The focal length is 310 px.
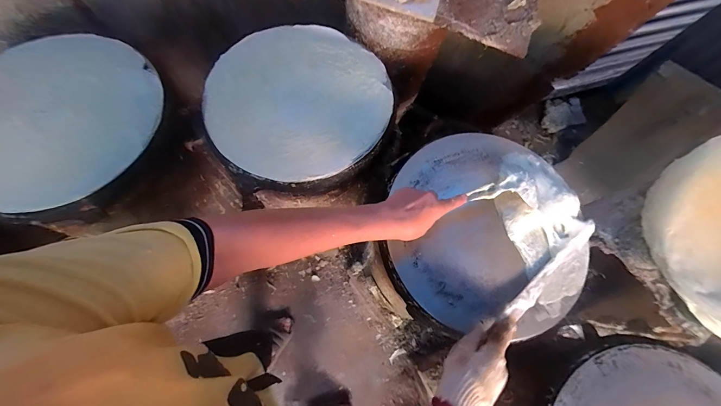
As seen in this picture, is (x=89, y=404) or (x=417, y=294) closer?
(x=89, y=404)

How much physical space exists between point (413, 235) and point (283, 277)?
96.6 cm

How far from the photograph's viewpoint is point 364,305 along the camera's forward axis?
1253 mm

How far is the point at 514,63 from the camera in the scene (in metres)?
1.078

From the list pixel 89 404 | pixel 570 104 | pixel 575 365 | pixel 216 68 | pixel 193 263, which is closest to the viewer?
pixel 89 404

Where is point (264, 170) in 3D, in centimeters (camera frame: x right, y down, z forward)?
(-17.6, -6.0, 56.2)

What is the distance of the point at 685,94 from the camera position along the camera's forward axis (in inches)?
44.53

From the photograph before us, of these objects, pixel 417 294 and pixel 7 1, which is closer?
pixel 417 294

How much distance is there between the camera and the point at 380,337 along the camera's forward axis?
4.033 feet

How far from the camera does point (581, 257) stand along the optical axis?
555 mm

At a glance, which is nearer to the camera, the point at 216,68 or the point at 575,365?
the point at 575,365

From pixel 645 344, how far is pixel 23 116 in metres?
1.165

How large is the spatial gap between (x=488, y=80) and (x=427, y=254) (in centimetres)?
91.9

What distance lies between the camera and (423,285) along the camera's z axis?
1.688 feet

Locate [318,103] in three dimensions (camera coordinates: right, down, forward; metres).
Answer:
(-0.083, -0.195, 0.606)

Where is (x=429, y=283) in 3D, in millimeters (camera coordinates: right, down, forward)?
(116, 135, 515)

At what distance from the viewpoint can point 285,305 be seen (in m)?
1.245

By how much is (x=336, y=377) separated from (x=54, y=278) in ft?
3.842

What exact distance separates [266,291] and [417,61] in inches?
40.42

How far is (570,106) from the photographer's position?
1.619 meters

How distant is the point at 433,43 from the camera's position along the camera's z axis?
2.499 feet

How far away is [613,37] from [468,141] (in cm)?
65.8

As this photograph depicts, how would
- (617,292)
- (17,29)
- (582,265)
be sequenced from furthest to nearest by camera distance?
(617,292) → (17,29) → (582,265)
